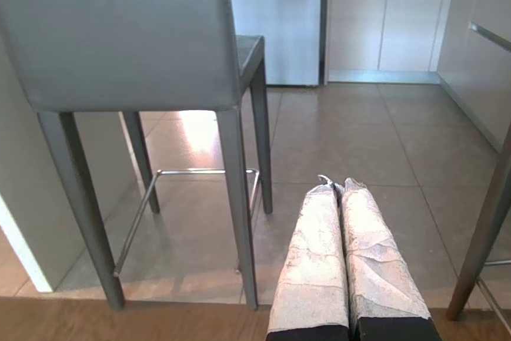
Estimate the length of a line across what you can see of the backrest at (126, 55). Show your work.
Real span ≈ 36.8 cm
Edges: (9, 55), (236, 55)
Span in pixels = 236 - 9 = 227 px
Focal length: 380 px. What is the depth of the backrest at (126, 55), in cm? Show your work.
Distance from the camera = focal length × real span / span in pixels = 380 × 36.8 / 227 = 61.6 cm
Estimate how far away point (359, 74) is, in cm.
249.9
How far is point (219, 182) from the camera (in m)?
1.511
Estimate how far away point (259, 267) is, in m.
1.129
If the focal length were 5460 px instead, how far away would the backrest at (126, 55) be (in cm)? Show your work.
Distance from the camera = focal length × real span / span in pixels = 5460 × 36.8 / 227 = 885.1 cm
